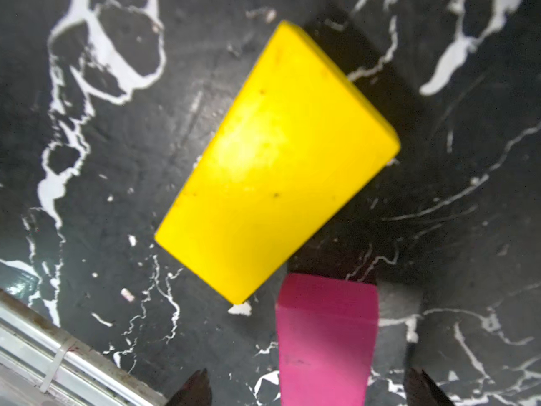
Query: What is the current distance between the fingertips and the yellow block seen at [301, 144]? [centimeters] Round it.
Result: 8 cm
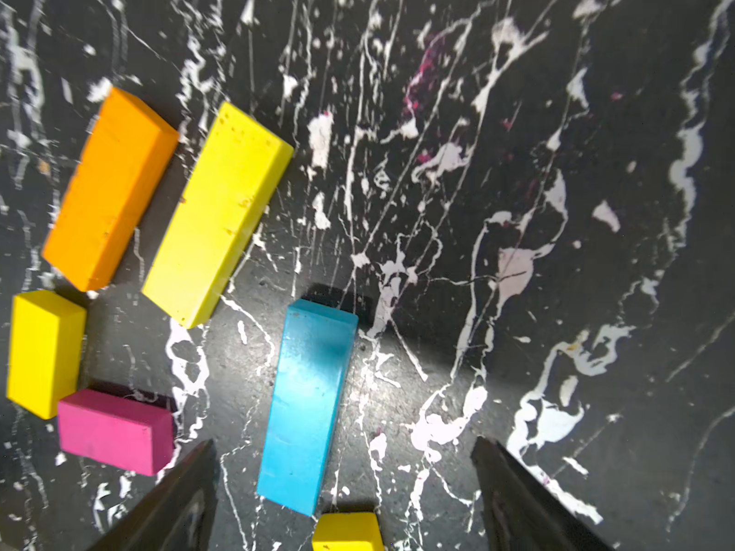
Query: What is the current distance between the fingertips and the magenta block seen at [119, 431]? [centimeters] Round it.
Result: 14 cm
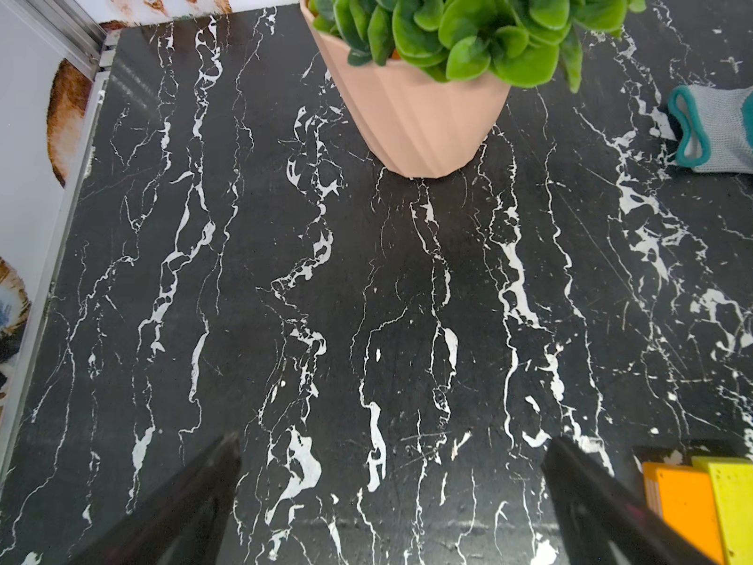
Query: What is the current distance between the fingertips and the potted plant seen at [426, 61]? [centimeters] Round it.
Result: 14 cm
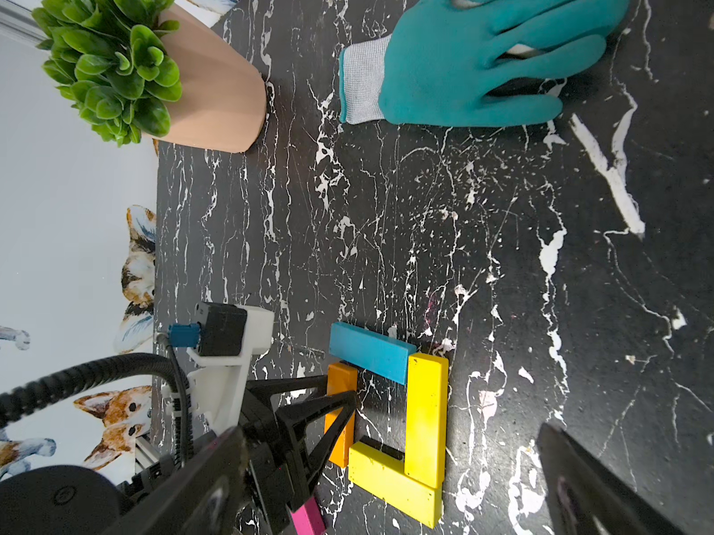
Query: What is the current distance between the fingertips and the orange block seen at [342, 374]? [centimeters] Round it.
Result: 20 cm
